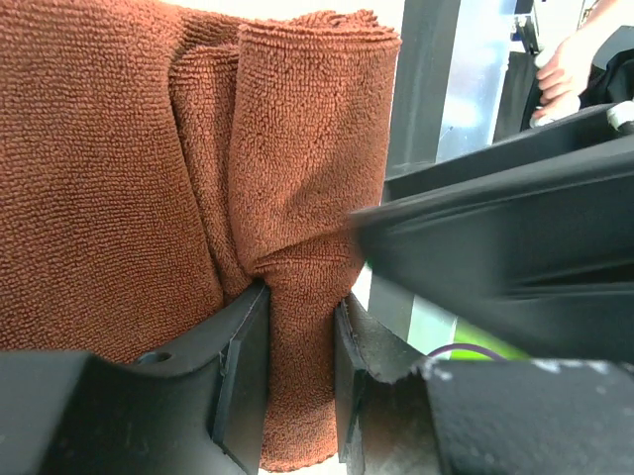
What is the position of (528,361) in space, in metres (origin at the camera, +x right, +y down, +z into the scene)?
(0.019, 0.010, 0.034)

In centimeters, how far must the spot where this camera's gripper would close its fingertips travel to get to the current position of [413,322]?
32.5

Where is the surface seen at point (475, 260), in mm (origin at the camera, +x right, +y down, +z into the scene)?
(35, 4, 85)

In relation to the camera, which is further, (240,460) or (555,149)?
(555,149)

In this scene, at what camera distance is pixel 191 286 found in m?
0.115

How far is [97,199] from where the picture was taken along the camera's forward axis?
3.49 inches

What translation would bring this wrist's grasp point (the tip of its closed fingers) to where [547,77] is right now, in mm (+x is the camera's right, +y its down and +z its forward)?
(321, -241, 373)

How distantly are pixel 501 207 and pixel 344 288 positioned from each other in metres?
0.054

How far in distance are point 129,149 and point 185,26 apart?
0.036m

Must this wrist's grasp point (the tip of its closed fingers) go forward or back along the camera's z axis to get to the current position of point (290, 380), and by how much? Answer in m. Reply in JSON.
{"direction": "back", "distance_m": 0.025}

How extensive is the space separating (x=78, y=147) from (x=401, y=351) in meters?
0.080

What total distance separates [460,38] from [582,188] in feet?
1.174

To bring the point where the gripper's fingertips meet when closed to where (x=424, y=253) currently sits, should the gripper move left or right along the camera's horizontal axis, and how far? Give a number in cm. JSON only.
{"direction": "right", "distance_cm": 3.0}

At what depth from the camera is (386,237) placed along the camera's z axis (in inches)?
3.59

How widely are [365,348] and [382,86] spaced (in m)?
0.066

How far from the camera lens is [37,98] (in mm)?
74

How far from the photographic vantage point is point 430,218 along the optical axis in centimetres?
8.6

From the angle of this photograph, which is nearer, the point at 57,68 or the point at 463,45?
the point at 57,68

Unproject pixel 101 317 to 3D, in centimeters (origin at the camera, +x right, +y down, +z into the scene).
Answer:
(-5.3, 1.9, 9.5)

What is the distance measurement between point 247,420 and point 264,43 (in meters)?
0.088

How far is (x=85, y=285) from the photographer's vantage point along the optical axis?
9.1cm

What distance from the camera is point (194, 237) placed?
111 millimetres

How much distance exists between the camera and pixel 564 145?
12.5cm

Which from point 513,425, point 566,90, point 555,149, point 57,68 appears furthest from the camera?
point 566,90

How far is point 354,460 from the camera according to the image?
0.247 feet

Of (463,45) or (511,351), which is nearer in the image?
(511,351)

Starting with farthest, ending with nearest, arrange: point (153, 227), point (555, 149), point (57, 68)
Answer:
point (555, 149) → point (153, 227) → point (57, 68)
